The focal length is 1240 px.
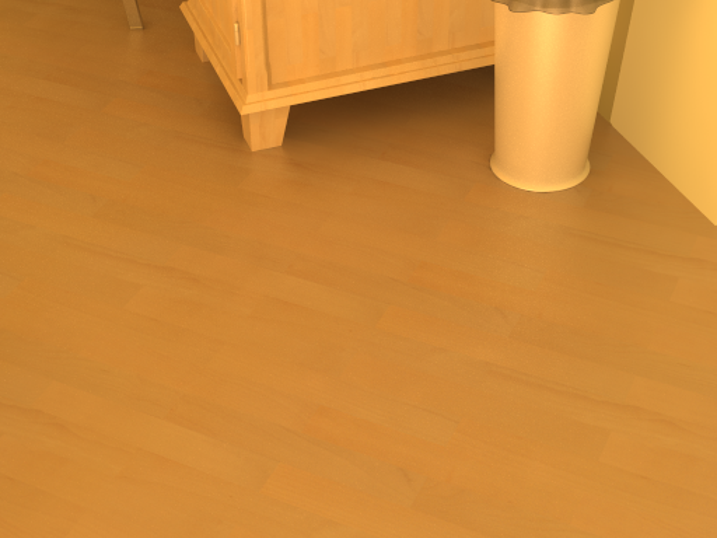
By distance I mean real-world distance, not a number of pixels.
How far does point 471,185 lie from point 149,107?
710mm

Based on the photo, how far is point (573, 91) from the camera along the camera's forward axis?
2.18 metres

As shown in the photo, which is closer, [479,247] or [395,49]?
[479,247]

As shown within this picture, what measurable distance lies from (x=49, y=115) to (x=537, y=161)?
1006mm

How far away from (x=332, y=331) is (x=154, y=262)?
1.19 feet

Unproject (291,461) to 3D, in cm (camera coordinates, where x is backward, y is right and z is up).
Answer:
(-177, -10, -28)

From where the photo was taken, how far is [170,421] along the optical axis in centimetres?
183

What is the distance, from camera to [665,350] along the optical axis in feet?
6.43

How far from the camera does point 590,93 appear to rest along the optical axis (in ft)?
7.22

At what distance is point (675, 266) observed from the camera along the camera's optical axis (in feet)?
6.97

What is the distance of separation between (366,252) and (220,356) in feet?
1.16

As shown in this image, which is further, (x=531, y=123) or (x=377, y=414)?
(x=531, y=123)

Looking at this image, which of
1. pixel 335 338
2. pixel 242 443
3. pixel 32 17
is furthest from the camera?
pixel 32 17

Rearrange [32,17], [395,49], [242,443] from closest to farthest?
[242,443]
[395,49]
[32,17]

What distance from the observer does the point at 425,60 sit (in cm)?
244

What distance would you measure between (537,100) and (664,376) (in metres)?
0.55

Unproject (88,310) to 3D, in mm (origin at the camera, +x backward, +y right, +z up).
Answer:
(-2040, -449, -69)

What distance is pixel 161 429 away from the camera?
1821mm

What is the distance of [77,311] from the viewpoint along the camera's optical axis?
80.2 inches

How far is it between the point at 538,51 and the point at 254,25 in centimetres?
51

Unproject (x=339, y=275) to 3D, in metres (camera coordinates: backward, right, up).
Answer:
(-2.11, -0.03, -0.01)

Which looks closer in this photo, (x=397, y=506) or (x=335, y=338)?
(x=397, y=506)

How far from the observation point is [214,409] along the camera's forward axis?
185cm
